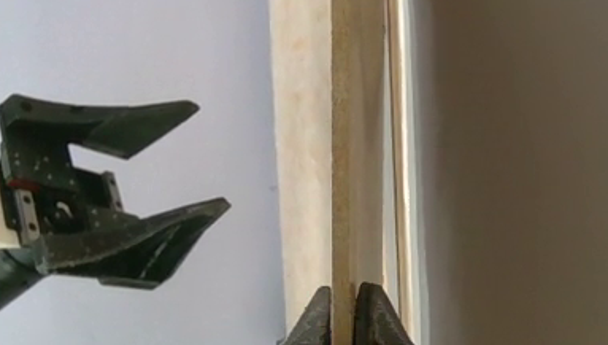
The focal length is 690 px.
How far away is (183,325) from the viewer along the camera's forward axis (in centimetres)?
91.7

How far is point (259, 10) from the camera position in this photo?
90.0 centimetres

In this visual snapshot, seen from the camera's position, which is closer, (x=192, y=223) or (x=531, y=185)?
(x=531, y=185)

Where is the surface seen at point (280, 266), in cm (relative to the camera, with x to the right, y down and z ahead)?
(-3.0, 12.7, 93.5)

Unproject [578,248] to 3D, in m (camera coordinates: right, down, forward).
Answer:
(0.107, 0.030, 0.257)

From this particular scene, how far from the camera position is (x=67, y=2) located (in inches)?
33.55

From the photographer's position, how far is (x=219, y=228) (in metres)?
0.914

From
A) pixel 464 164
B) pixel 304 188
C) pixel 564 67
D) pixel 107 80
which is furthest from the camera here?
pixel 107 80

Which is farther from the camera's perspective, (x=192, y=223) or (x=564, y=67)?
(x=192, y=223)

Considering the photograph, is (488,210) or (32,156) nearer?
(488,210)

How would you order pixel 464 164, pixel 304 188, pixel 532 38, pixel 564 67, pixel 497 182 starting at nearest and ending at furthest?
pixel 564 67, pixel 532 38, pixel 497 182, pixel 464 164, pixel 304 188

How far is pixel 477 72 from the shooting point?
33.2cm

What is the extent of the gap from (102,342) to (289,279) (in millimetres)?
258

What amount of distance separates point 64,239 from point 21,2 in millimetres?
512

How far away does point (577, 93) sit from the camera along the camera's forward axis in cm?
25.2

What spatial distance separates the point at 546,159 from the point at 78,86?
701 mm

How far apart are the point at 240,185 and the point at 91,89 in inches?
8.49

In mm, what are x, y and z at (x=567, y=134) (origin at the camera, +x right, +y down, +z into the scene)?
(103, -15, 260)

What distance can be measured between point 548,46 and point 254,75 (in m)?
0.659

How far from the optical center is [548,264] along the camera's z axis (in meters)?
0.278

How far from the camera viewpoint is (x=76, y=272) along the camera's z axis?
432mm

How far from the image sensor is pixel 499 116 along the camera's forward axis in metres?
0.313

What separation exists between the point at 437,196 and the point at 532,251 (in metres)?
0.102
